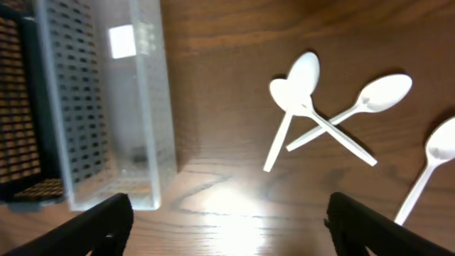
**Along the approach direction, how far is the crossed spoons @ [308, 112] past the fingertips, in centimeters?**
22.0

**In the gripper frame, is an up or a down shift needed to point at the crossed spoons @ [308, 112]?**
down

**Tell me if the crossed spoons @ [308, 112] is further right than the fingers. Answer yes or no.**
yes

